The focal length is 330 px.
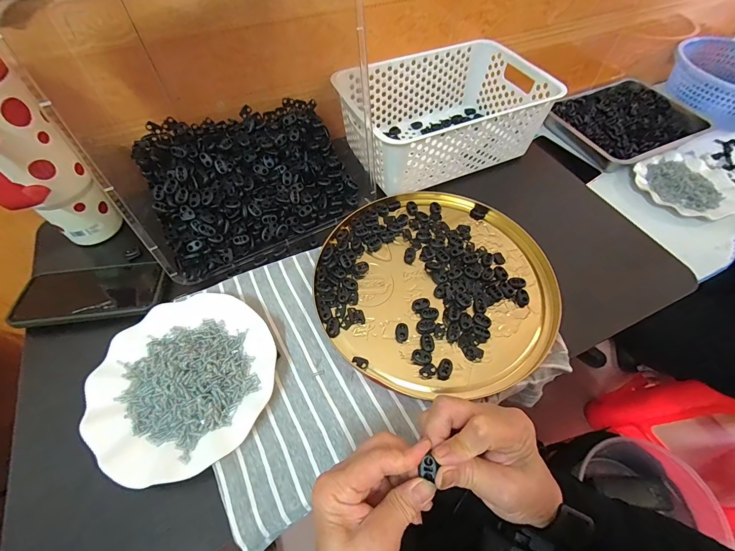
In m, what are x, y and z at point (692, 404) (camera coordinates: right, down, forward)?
(0.747, 0.296, 0.770)

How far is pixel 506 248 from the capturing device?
459mm

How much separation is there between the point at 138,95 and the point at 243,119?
129 mm

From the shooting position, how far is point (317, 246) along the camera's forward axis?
46.7 centimetres

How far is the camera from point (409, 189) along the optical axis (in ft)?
1.663

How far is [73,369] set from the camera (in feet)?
1.172

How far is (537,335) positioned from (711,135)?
0.808 m

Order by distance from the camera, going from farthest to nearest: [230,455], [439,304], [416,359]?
[439,304] → [416,359] → [230,455]

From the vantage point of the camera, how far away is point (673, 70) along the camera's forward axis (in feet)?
2.770

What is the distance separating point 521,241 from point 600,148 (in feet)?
1.416

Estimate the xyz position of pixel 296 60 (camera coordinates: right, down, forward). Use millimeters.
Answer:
(-103, -313, 486)

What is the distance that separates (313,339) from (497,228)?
30.1cm

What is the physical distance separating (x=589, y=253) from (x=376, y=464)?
502 millimetres

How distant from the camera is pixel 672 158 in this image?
71.4cm

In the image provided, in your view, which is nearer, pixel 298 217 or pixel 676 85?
pixel 298 217

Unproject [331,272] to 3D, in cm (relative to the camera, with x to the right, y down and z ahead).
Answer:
(-4.7, -0.4, 43.4)

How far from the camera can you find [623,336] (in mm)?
774

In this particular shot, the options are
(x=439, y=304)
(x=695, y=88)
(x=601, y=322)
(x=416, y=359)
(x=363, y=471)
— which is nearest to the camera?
(x=363, y=471)

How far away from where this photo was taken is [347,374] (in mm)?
366

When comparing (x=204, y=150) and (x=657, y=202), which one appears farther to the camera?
(x=657, y=202)

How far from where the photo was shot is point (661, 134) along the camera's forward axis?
763 mm

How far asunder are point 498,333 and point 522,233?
0.157 m

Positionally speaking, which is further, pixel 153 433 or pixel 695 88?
pixel 695 88
